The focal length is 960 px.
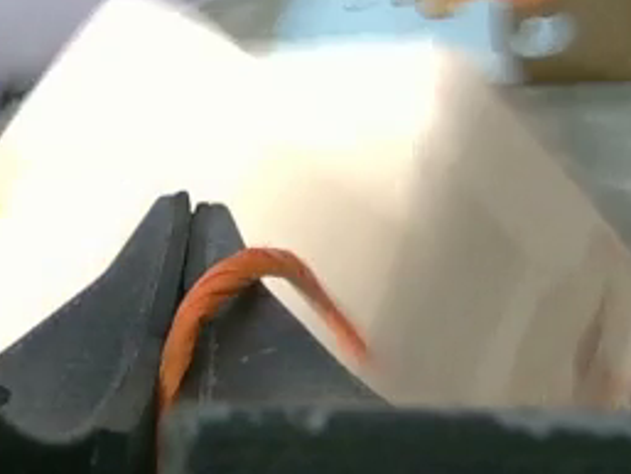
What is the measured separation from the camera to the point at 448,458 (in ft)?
0.114

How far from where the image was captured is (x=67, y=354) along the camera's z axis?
0.086m

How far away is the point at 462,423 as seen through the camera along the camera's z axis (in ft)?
0.117

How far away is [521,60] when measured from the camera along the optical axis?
0.584 m

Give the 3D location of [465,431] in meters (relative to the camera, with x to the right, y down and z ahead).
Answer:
(0.005, 0.007, 0.035)

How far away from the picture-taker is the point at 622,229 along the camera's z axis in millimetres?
564

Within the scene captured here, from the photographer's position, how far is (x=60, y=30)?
2.922ft

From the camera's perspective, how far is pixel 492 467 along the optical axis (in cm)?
3.5

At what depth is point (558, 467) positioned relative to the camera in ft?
0.114

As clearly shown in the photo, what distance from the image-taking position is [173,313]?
3.90 inches
